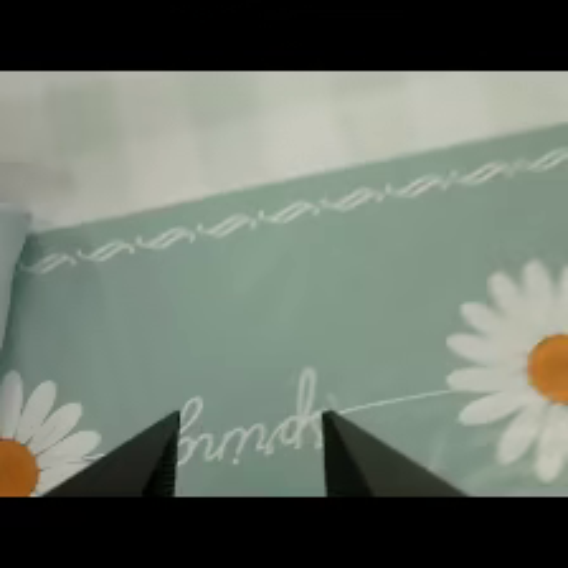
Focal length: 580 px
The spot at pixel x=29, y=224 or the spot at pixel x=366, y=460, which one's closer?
The spot at pixel x=366, y=460 is closest.
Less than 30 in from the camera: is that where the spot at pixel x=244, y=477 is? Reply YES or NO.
YES
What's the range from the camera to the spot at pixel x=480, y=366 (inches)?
Maybe 13.0 in.
